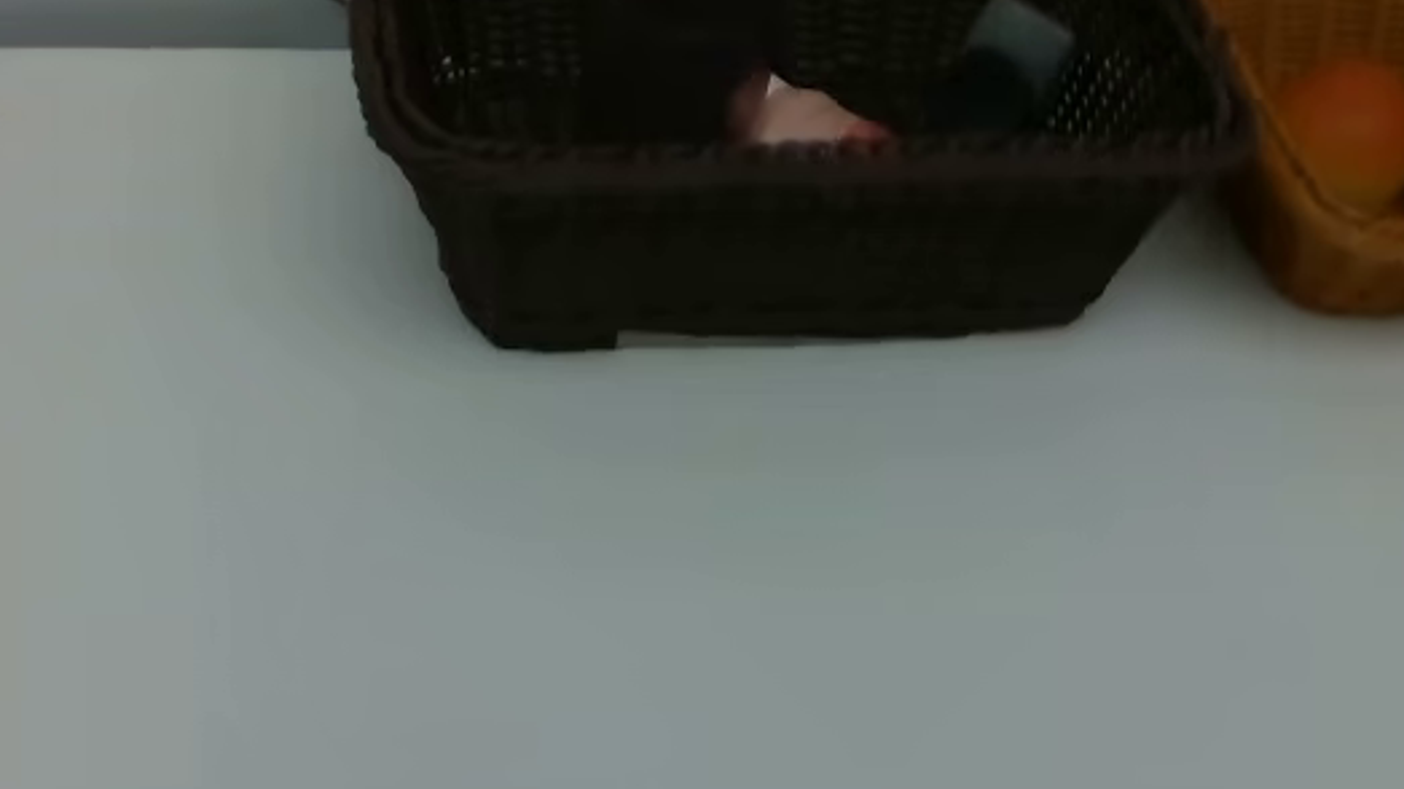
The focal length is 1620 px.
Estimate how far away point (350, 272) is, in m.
0.614
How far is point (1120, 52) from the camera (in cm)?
62.0
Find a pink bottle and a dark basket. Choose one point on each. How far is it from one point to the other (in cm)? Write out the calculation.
Pink bottle: at (795, 116), depth: about 62.0 cm
Dark basket: at (790, 234), depth: about 53.2 cm
Difference in the image plane: about 6.3 cm
Depth difference = 62.0 - 53.2 = 8.8 cm
Total distance = sqrt(difference in the image plane^2 + depth difference^2) = sqrt(6.3^2 + 8.8^2) = 10.8 cm
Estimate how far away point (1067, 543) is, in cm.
57.2
